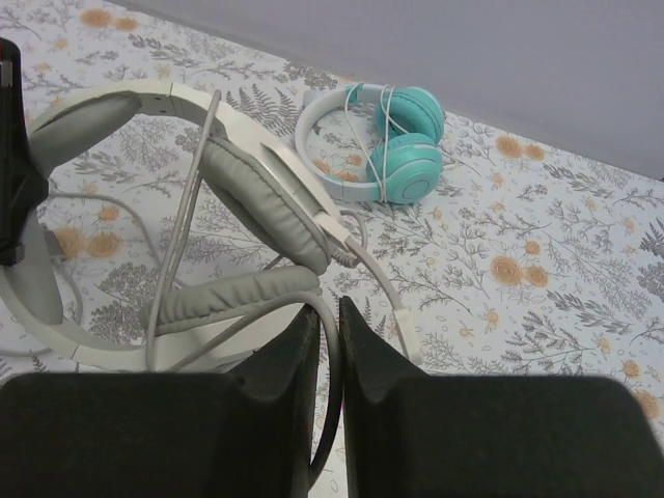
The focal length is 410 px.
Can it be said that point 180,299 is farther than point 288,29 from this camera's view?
No

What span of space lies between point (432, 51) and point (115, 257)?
1.576ft

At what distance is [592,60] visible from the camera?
51.3cm

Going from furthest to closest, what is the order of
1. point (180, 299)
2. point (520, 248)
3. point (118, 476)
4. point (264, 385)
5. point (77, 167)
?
point (520, 248)
point (77, 167)
point (180, 299)
point (264, 385)
point (118, 476)

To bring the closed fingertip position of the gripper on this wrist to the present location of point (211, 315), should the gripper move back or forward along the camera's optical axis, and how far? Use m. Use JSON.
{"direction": "forward", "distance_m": 0.083}

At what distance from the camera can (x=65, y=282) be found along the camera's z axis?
402 mm

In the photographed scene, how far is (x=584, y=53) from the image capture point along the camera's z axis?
50.8 centimetres

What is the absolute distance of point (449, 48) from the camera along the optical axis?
54.8cm

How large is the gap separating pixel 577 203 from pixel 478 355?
0.282 meters

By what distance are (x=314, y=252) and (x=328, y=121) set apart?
0.338 metres

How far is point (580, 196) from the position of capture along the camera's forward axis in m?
0.567

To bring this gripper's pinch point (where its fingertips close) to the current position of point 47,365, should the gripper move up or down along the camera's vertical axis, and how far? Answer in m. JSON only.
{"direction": "down", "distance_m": 0.083}

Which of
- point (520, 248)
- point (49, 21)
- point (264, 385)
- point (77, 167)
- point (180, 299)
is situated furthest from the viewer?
point (49, 21)

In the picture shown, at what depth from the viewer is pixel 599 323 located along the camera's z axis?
482mm

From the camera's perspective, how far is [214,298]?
233 mm

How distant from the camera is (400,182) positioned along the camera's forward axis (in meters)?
0.451

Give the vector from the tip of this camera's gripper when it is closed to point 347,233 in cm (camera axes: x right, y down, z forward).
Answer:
(1.1, -3.2, 11.0)

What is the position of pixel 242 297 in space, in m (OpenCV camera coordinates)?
(-0.052, 0.025, 0.236)

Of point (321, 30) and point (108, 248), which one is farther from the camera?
point (321, 30)

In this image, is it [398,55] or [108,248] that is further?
[398,55]

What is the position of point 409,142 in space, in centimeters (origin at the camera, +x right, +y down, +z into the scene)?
(8.5, -12.3, 45.2)

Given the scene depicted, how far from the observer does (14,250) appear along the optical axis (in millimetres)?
185

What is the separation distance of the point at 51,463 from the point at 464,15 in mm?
602

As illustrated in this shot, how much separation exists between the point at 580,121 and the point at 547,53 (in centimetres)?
12.7

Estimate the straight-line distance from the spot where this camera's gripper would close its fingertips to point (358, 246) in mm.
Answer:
113

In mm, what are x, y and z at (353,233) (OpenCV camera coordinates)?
(25, -23, 481)

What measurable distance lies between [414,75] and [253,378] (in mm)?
606
